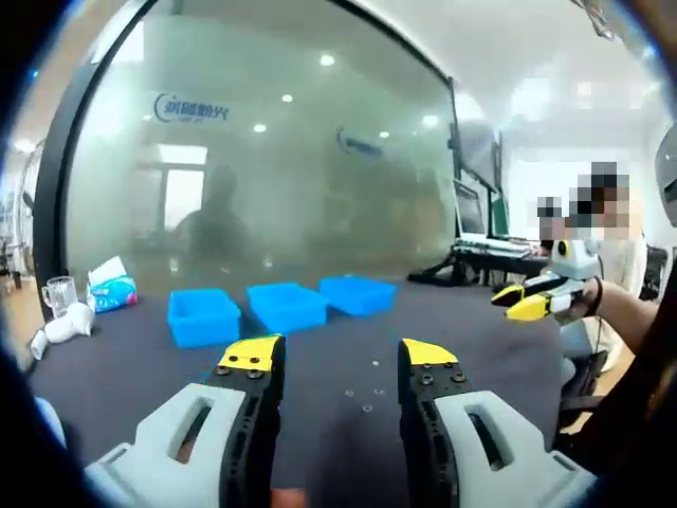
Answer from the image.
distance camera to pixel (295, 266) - 695 mm
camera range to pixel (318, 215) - 736 mm
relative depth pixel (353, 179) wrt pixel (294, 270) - 127 mm
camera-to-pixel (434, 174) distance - 1181 mm
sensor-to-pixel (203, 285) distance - 516 mm
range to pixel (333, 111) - 740 mm
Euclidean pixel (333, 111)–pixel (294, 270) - 596 mm
